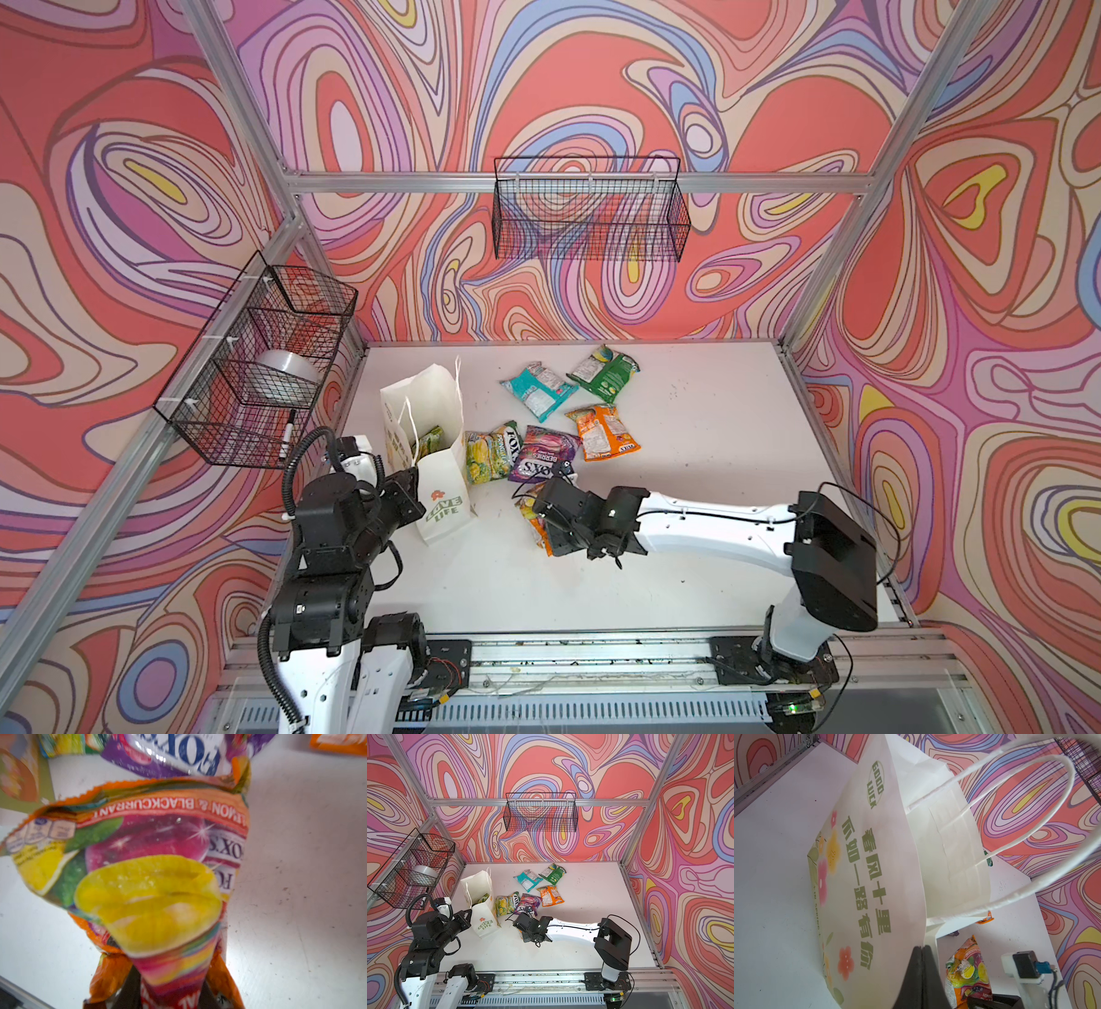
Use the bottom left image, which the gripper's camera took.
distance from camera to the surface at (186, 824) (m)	0.062
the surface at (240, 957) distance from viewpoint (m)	0.166
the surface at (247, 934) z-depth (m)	0.166
